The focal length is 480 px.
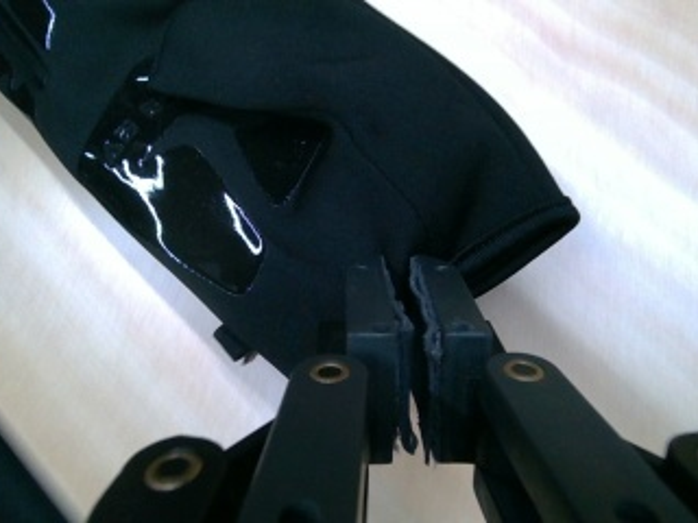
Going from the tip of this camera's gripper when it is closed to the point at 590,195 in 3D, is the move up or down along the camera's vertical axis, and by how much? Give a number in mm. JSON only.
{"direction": "up", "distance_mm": 28}

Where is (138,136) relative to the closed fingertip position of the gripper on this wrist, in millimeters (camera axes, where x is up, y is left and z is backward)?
(40, 68, -17)

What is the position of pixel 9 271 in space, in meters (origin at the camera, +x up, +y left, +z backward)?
(-0.004, 0.122, -0.172)

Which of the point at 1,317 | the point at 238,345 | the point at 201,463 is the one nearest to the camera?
the point at 201,463

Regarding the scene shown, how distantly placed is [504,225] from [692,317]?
0.095m

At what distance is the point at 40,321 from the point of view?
0.552 feet

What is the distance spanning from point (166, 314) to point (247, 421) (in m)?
0.046

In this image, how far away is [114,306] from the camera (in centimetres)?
16.6

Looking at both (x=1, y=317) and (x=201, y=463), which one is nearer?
(x=201, y=463)

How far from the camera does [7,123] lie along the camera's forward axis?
0.593ft

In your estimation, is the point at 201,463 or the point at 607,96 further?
the point at 607,96

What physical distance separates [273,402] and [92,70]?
0.112m

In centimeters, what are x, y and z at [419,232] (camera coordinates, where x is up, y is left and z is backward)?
(0.6, -1.6, -10.4)

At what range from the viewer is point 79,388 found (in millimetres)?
163

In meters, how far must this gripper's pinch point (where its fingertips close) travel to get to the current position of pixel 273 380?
0.066

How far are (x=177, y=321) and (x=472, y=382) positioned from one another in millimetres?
118

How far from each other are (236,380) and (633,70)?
0.170 meters

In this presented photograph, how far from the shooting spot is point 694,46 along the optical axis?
15.7cm

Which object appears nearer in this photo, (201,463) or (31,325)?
(201,463)

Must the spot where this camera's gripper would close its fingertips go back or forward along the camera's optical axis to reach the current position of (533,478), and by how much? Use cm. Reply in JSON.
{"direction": "back", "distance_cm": 5.7}

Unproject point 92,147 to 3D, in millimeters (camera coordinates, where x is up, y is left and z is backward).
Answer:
(32, 72, -134)

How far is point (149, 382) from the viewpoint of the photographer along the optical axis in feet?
0.528

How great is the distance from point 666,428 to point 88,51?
20.3 centimetres

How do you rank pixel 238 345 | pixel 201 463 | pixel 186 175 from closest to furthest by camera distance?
pixel 201 463, pixel 186 175, pixel 238 345

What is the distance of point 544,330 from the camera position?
15.0cm

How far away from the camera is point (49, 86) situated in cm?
13.6

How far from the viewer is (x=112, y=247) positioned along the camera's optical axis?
0.169m
